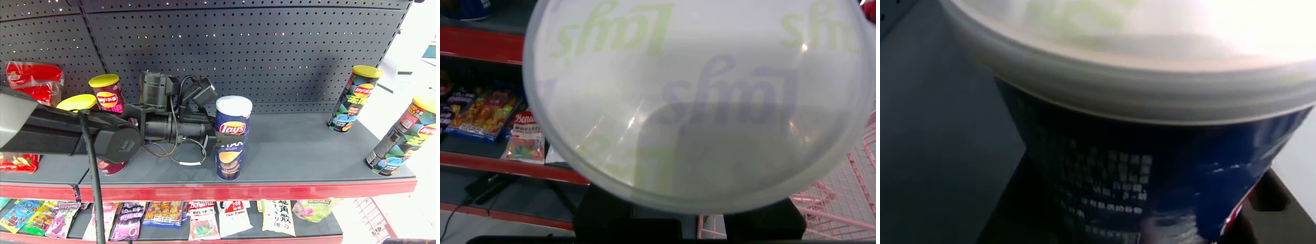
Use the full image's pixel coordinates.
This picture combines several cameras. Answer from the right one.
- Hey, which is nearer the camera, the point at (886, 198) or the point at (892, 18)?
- the point at (886, 198)
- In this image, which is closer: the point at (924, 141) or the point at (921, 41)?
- the point at (924, 141)
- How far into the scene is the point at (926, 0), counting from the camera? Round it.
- 14 in
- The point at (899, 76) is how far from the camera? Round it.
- 12 in
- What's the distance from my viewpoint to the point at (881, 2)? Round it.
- 13 in
